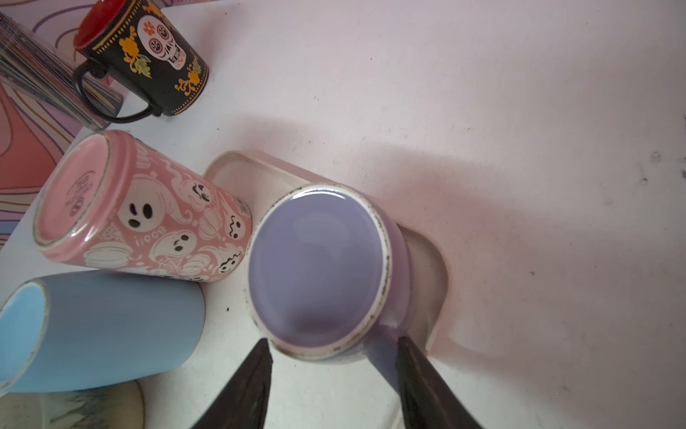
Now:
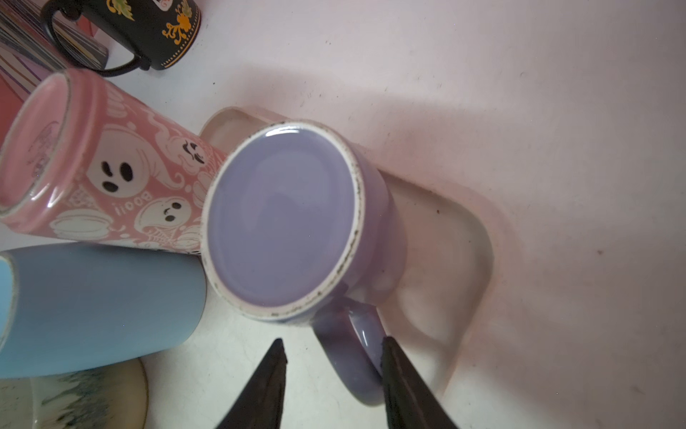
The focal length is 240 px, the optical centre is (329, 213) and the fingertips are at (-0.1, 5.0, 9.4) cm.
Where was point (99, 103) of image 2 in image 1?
[130, 158]
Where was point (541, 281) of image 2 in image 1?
[490, 299]
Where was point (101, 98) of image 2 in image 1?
[132, 154]
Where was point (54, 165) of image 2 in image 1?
[94, 208]
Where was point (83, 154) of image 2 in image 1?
[117, 198]
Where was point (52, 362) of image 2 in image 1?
[66, 379]
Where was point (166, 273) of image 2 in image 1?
[170, 298]
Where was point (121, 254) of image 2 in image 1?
[133, 280]
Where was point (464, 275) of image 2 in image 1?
[427, 293]
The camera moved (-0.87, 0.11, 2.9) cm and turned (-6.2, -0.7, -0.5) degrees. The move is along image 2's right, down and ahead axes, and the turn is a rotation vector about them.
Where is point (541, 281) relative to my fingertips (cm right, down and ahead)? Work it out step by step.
Same point in image 1: (490, 299)
Lens distortion: small
With the camera's turn undone = (490, 299) rotated by (6.2, 0.7, 0.5) degrees = (488, 273)
Disparity in x = 488 − 541 = -53 px
Pixels from centre = 488 − 329 = 159 px
Depth = (focal length × move right − pixels from centre × move ahead) ÷ disparity = (240 × (-0.87) − 159 × 2.9) ÷ (-53) = (-208.8 − 461.1) ÷ (-53) = -669.9 ÷ (-53) = 12.6 cm
Right of the camera ≈ 11.2 cm
Down from the camera ≈ 3.4 cm
From the fingertips = (right, down, depth) − fingertips = (11.2, 3.4, 12.6) − (-0.1, 5.0, 9.4) = (11.3, -1.6, 3.2) cm
Between the fingers? no
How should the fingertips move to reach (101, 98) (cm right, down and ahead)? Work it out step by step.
Same point in image 1: (132, 154)
Lens distortion: small
With the camera's turn undone = (132, 154) rotated by (6.2, 0.7, 0.5) degrees = (131, 125)
Disparity in x = 131 − 101 = 30 px
Pixels from centre = 131 − 329 = -198 px
Depth = (focal length × move right − pixels from centre × move ahead) ÷ disparity = (240 × (-0.87) − (-198) × 2.9) ÷ 30 = (-208.8 − (-574.2)) ÷ 30 = 365.4 ÷ 30 = 12.2 cm
Right of the camera ≈ -11.6 cm
Down from the camera ≈ -5.5 cm
From the fingertips = (right, down, depth) − fingertips = (-11.6, -5.5, 12.2) − (-0.1, 5.0, 9.4) = (-11.5, -10.5, 2.8) cm
Between the fingers? no
